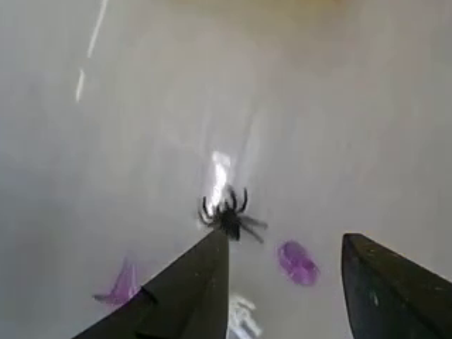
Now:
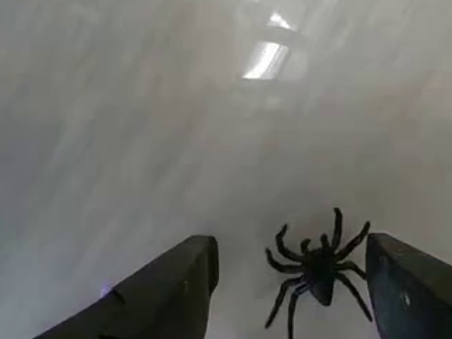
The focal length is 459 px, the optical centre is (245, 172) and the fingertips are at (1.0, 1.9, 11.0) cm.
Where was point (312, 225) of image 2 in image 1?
[218, 196]
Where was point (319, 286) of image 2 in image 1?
[231, 231]
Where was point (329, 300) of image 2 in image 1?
[238, 238]
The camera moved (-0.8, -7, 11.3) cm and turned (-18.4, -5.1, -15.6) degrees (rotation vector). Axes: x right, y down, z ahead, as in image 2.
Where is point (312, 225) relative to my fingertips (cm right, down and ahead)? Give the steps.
Match in image 1: (218, 196)
Lens distortion: small
Without the rotation = (218, 196) rotated by (18.4, 5.1, 15.6) degrees = (273, 44)
Shift in y = 44 - 225 = -181 px
Pixels from centre = 44 - 172 = -128 px
Depth = (focal length * move down - pixels from centre * move ahead) / shift = (459 * (-7) - (-128) * 11.3) / (-181) = (-3213 - (-1446.4)) / (-181) = -1766.6 / (-181) = 9.8 cm
Right of the camera = (x - centre x) * depth / focal length = (312 - 245) * 9.8 / 459 = 1.4 cm
Down from the camera = (y - centre y) * depth / focal length = (225 - 172) * 9.8 / 459 = 1.1 cm
Offset = (right, down, depth) - fingertips = (1.4, 1.1, 9.8) - (1.0, 1.9, 11.0) = (0.4, -0.8, -1.2) cm
Between the fingers? maybe
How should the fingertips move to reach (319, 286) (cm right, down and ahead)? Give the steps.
Match in image 1: (231, 231)
Lens distortion: small
Without the rotation = (231, 231) rotated by (18.4, 5.1, 15.6) degrees = (277, 83)
Shift in y = 83 - 286 = -203 px
Pixels from centre = 83 - 172 = -89 px
Depth = (focal length * move down - pixels from centre * move ahead) / shift = (459 * (-7) - (-89) * 11.3) / (-203) = (-3213 - (-1005.7)) / (-203) = -2207.3 / (-203) = 10.9 cm
Right of the camera = (x - centre x) * depth / focal length = (319 - 245) * 10.9 / 459 = 1.8 cm
Down from the camera = (y - centre y) * depth / focal length = (286 - 172) * 10.9 / 459 = 2.7 cm
Offset = (right, down, depth) - fingertips = (1.8, 2.7, 10.9) - (1.0, 1.9, 11.0) = (0.8, 0.8, -0.1) cm
Between the fingers? yes
